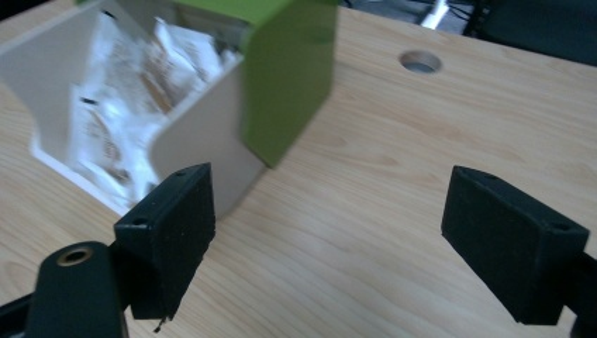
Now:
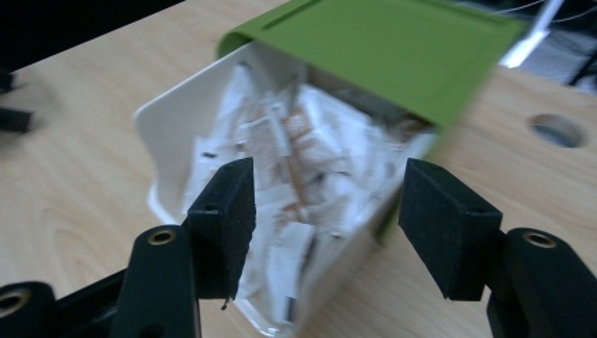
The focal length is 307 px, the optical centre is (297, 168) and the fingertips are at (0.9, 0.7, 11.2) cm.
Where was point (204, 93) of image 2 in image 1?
[71, 42]
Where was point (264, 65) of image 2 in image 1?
[130, 15]
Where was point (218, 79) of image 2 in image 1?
[83, 28]
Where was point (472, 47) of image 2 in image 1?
out of view
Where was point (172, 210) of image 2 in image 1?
[58, 155]
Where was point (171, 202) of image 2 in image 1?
[55, 149]
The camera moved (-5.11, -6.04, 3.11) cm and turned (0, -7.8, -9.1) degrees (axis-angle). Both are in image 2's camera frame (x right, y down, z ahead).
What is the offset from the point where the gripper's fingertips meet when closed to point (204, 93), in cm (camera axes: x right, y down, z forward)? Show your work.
In image 1: (71, 42)
Lens distortion: small
With the camera's turn undone = (71, 42) rotated by (0, 7.8, 9.1) degrees = (150, 24)
Shift in y = 24 - 93 = -69 px
Pixels from centre = 24 - 168 = -144 px
Depth = (focal length * move down - pixels from centre * move ahead) / shift = (307 * (-6.04) - (-144) * 3.11) / (-69) = (-1854.28 - (-447.84)) / (-69) = -1406.44 / (-69) = 20.4 cm
Right of the camera = (x - centre x) * depth / focal length = (204 - 297) * 20.4 / 307 = -6.2 cm
Down from the camera = (y - centre y) * depth / focal length = (93 - 168) * 20.4 / 307 = -5.0 cm
From the fingertips = (right, down, depth) - fingertips = (-6.2, -5.0, 20.4) - (0.9, 0.7, 11.2) = (-7.1, -5.7, 9.2) cm
Between the fingers? no
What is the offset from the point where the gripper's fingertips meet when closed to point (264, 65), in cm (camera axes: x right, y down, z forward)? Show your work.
In image 1: (130, 15)
Lens distortion: small
With the camera's turn undone = (130, 15) rotated by (0, 7.8, 9.1) degrees = (205, 4)
Shift in y = 4 - 65 = -61 px
Pixels from centre = 4 - 168 = -164 px
Depth = (focal length * move down - pixels from centre * move ahead) / shift = (307 * (-6.04) - (-164) * 3.11) / (-61) = (-1854.28 - (-510.04)) / (-61) = -1344.24 / (-61) = 22.0 cm
Right of the camera = (x - centre x) * depth / focal length = (264 - 297) * 22.0 / 307 = -2.4 cm
Down from the camera = (y - centre y) * depth / focal length = (65 - 168) * 22.0 / 307 = -7.4 cm
From the fingertips = (right, down, depth) - fingertips = (-2.4, -7.4, 22.0) - (0.9, 0.7, 11.2) = (-3.3, -8.1, 10.8) cm
Between the fingers? no
